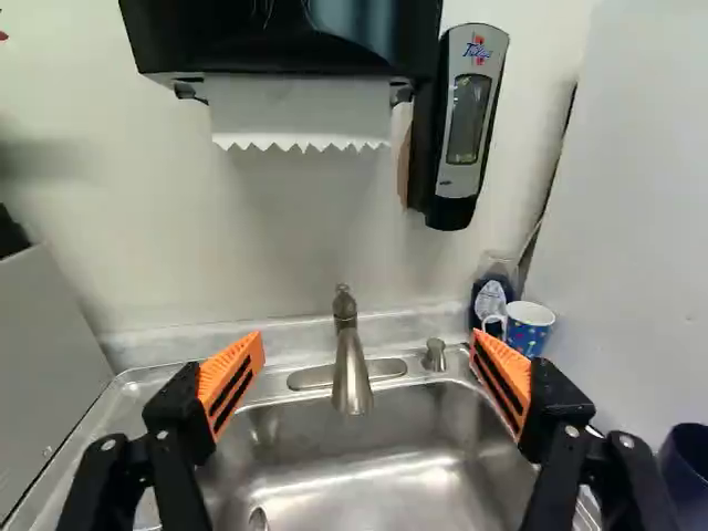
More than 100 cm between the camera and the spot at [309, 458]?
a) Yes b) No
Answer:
b) No
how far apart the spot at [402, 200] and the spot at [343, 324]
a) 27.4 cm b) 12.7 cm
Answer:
a) 27.4 cm
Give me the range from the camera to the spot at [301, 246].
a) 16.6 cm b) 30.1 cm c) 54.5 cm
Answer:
c) 54.5 cm
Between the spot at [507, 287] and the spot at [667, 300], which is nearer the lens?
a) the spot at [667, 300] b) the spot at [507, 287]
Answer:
a) the spot at [667, 300]
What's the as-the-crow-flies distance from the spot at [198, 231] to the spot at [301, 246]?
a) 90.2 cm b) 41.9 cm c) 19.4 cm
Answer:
c) 19.4 cm
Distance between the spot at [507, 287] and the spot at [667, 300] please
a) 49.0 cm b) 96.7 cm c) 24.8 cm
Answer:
c) 24.8 cm
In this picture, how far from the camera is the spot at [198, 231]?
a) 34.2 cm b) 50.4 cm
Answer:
b) 50.4 cm
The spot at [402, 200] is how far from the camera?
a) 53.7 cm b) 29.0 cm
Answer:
a) 53.7 cm
